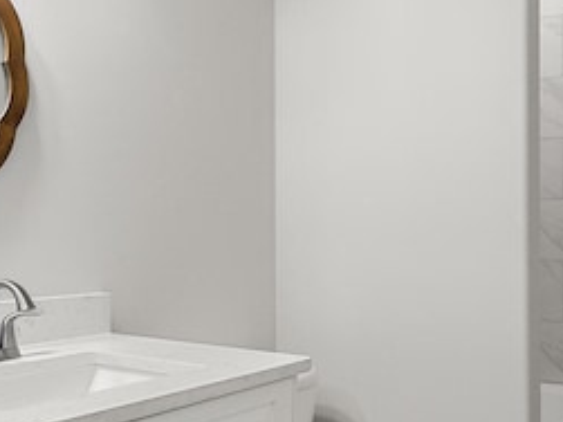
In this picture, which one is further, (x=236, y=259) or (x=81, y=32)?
(x=236, y=259)

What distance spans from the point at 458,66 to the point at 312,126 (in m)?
0.51

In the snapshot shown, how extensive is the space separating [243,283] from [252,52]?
0.73m

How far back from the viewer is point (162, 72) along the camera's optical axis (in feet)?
7.24

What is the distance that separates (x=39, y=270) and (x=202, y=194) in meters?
0.62

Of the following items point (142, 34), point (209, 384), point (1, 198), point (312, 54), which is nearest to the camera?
point (209, 384)

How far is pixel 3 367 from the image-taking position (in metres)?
1.55

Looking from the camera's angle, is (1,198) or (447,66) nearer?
(1,198)

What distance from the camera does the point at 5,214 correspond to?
1798 mm

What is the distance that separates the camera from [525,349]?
2.12 meters

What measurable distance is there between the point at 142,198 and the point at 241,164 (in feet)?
1.45

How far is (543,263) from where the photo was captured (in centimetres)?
380

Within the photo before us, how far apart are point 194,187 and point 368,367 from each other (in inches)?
30.0

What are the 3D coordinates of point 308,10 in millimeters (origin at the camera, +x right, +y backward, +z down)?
(87, -2554, -641)

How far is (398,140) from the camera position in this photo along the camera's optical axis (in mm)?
2364

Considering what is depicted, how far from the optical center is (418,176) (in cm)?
232

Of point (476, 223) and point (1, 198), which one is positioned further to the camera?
point (476, 223)

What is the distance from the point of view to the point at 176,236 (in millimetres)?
2235

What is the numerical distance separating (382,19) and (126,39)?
0.78 meters

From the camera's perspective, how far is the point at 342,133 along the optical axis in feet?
8.12

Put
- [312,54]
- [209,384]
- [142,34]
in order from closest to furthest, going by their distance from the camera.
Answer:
[209,384] → [142,34] → [312,54]

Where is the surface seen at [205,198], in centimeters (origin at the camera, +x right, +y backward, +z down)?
(-22, -235, -4)

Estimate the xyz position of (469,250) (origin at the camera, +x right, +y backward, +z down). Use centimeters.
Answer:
(53, -222, 11)
